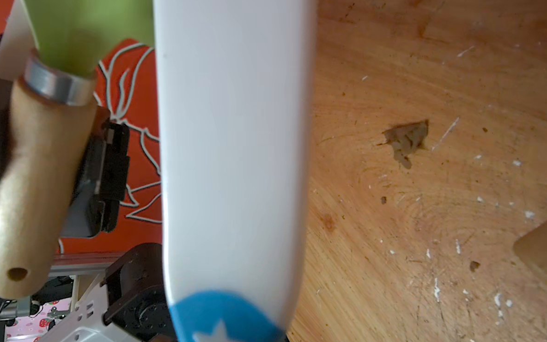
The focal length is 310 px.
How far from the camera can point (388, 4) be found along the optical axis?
24.2cm

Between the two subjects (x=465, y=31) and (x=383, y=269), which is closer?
(x=465, y=31)

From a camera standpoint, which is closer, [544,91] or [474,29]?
[544,91]

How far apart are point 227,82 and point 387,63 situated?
0.700 ft

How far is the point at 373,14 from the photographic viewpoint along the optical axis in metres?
0.252

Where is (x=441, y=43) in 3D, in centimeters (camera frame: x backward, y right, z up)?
(-20.9, 9.8, 7.1)

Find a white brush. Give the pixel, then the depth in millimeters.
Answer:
(229,102), 52 millimeters

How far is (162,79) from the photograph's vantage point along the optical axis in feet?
0.172

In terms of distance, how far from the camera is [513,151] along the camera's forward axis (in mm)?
177

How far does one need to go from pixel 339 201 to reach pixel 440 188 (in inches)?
3.02

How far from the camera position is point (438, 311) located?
198 millimetres

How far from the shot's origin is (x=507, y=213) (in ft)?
0.580

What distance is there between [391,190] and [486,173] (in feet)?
0.179

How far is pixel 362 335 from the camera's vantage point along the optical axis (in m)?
0.236

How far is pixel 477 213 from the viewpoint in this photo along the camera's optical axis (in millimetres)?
187

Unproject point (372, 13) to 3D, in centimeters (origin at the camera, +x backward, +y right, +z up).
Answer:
(-25.2, 7.0, 10.9)

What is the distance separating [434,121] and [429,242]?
0.224 ft

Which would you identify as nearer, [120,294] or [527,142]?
[527,142]
